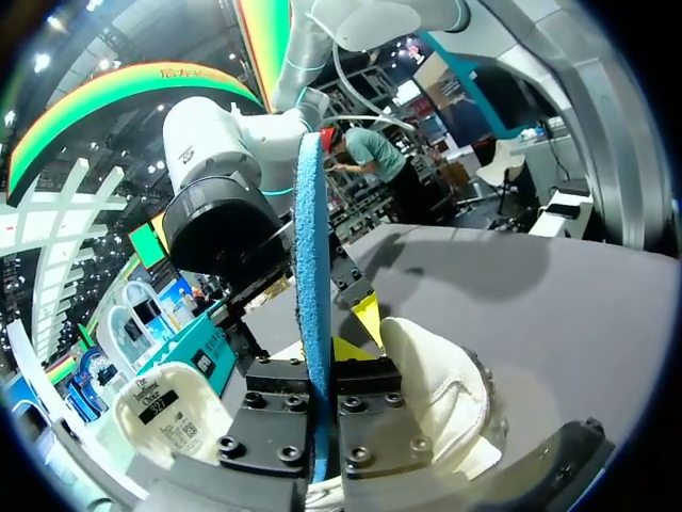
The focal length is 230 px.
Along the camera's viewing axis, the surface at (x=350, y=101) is 204 centimeters out.
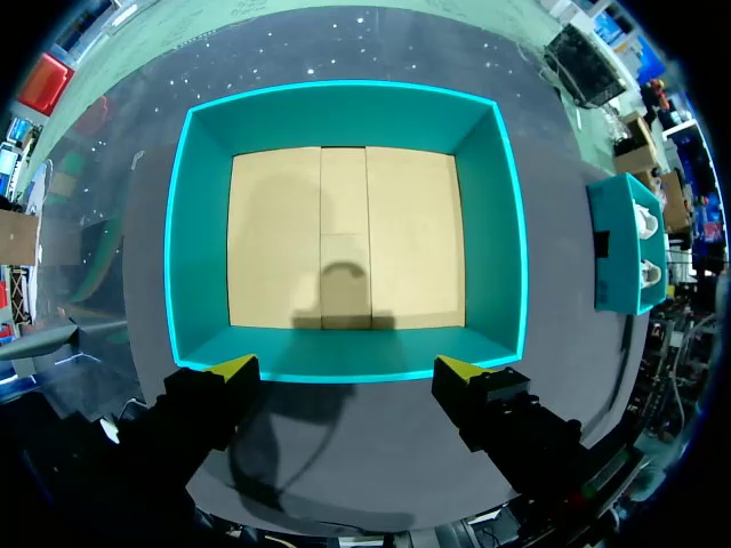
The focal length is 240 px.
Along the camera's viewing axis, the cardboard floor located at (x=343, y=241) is 33 centimeters out.
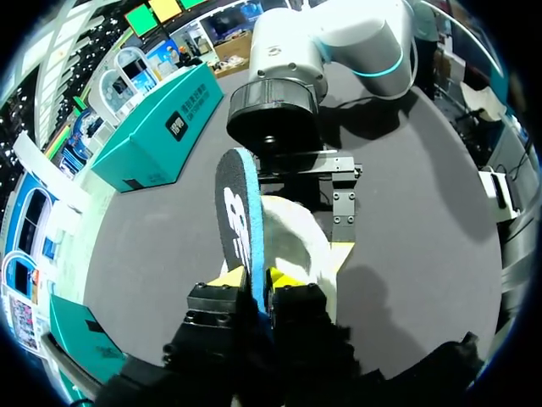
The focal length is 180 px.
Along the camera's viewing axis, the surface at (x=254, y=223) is 10 centimeters out.
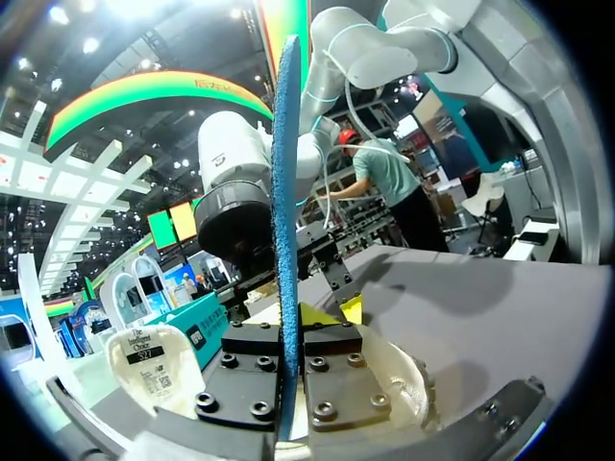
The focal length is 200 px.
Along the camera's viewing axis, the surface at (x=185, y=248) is 651 centimeters out.
